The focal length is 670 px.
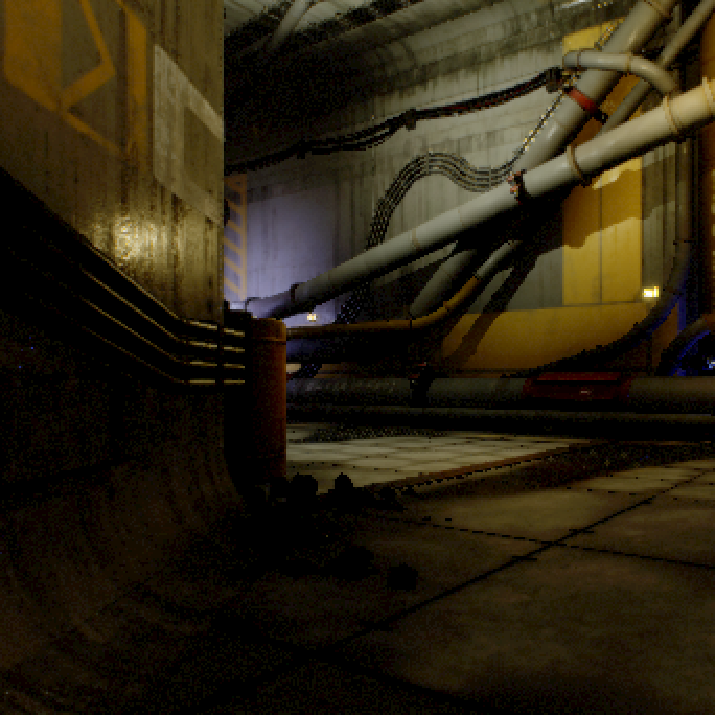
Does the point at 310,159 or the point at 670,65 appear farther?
the point at 310,159

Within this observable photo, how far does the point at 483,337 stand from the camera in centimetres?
1182

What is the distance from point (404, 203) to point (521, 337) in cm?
372

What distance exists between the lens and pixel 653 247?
9.82m

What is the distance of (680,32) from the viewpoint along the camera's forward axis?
30.4 feet

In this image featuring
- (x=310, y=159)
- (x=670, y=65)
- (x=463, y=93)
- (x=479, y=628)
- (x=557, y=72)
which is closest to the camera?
(x=479, y=628)

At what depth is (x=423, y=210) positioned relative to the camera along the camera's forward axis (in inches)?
505

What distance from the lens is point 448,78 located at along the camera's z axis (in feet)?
41.0

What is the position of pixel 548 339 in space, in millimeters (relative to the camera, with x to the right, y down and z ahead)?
(3269, -299, 10955)

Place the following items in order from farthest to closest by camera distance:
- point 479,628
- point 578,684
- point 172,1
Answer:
point 172,1
point 479,628
point 578,684

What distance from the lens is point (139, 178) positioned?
259cm

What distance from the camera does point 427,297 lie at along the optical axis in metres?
11.8

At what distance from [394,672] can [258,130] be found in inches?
621

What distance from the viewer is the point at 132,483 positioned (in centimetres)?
247

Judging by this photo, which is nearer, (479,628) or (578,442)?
(479,628)

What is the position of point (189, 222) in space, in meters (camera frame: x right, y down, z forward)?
(-0.71, -0.59, 3.07)

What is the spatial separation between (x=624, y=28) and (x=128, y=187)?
31.0 feet

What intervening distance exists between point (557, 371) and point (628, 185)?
3123 mm

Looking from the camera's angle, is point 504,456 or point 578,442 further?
point 578,442

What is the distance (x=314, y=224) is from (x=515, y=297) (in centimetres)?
525

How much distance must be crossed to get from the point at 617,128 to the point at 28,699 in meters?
9.62

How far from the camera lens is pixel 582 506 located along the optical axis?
3.76 m

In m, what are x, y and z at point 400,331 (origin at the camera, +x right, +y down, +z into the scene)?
(0.82, -0.45, 11.76)
